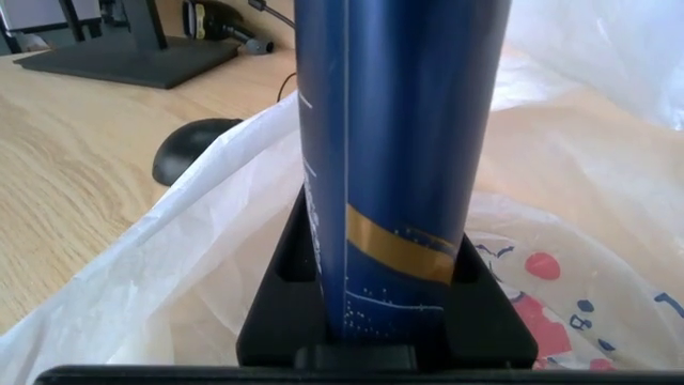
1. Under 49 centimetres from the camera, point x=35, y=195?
yes
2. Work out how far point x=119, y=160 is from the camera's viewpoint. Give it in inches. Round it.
12 inches
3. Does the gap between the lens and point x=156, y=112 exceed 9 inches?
yes
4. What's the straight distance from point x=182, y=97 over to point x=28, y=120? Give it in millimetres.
148 millimetres
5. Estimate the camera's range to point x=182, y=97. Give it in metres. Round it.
0.42 metres
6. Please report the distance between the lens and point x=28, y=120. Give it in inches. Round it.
14 inches
